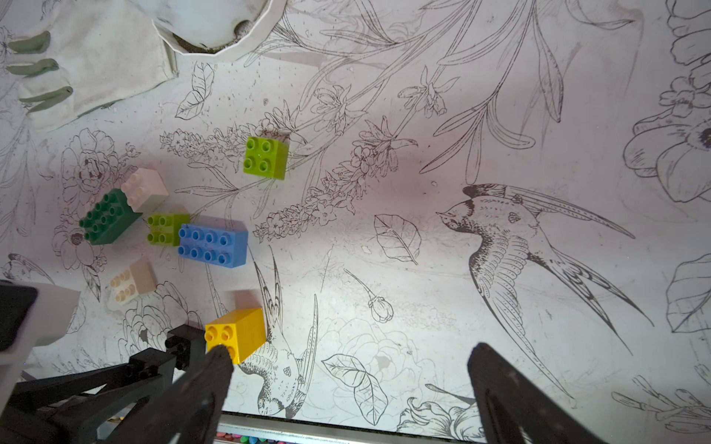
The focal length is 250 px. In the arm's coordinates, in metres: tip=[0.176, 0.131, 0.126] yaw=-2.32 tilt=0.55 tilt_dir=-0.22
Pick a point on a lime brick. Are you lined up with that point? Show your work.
Lime brick: at (165, 228)
Going straight down, the gripper lands at: (393, 282)
Offset right in the image ≈ -0.226 m
Offset up in the image ≈ 0.039 m
Image right, in the arm's axes = (cos(yaw), sin(yaw)) = (cos(-2.32), sin(-2.32)) = (-0.681, -0.732)
Image up, in the arm's axes = (-sin(yaw), cos(yaw)) = (0.732, -0.681)
Move = offset right × image right + offset up × image up = -0.226 × (-0.681, -0.732) + 0.039 × (0.732, -0.681) = (0.182, 0.139) m
Goal = tip + move = (0.176, 0.131) + (0.182, 0.139) = (0.358, 0.270) m
Distance to move = √(0.182² + 0.139²) = 0.229 m
Lined up (within 0.02 m)? 0.229 ≥ 0.02, so no
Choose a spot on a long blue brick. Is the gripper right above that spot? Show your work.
Long blue brick: at (212, 242)
Going straight down, the gripper lands at: (393, 282)
Offset right in the image ≈ -0.165 m
Offset up in the image ≈ 0.029 m
Image right, in the arm's axes = (cos(yaw), sin(yaw)) = (cos(-2.32), sin(-2.32)) = (-0.681, -0.732)
Image up, in the arm's axes = (-sin(yaw), cos(yaw)) = (0.732, -0.681)
Move = offset right × image right + offset up × image up = -0.165 × (-0.681, -0.732) + 0.029 × (0.732, -0.681) = (0.134, 0.101) m
Goal = tip + move = (0.176, 0.131) + (0.134, 0.101) = (0.310, 0.232) m
Distance to move = √(0.134² + 0.101²) = 0.168 m
Lined up (within 0.02 m)? 0.168 ≥ 0.02, so no
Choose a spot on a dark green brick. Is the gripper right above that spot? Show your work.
Dark green brick: at (108, 217)
Going straight down, the gripper lands at: (393, 282)
Offset right in the image ≈ -0.306 m
Offset up in the image ≈ 0.049 m
Image right, in the arm's axes = (cos(yaw), sin(yaw)) = (cos(-2.32), sin(-2.32)) = (-0.681, -0.732)
Image up, in the arm's axes = (-sin(yaw), cos(yaw)) = (0.732, -0.681)
Move = offset right × image right + offset up × image up = -0.306 × (-0.681, -0.732) + 0.049 × (0.732, -0.681) = (0.244, 0.191) m
Goal = tip + move = (0.176, 0.131) + (0.244, 0.191) = (0.420, 0.322) m
Distance to move = √(0.244² + 0.191²) = 0.310 m
Lined up (within 0.02 m)? 0.310 ≥ 0.02, so no
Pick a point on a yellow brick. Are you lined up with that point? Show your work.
Yellow brick: at (235, 332)
Going straight down, the gripper lands at: (393, 282)
Offset right in the image ≈ -0.126 m
Offset up in the image ≈ -0.039 m
Image right, in the arm's axes = (cos(yaw), sin(yaw)) = (cos(-2.32), sin(-2.32)) = (-0.681, -0.732)
Image up, in the arm's axes = (-sin(yaw), cos(yaw)) = (0.732, -0.681)
Move = offset right × image right + offset up × image up = -0.126 × (-0.681, -0.732) + (-0.039) × (0.732, -0.681) = (0.057, 0.119) m
Goal = tip + move = (0.176, 0.131) + (0.057, 0.119) = (0.233, 0.250) m
Distance to move = √(0.057² + 0.119²) = 0.132 m
Lined up (within 0.02 m)? 0.132 ≥ 0.02, so no
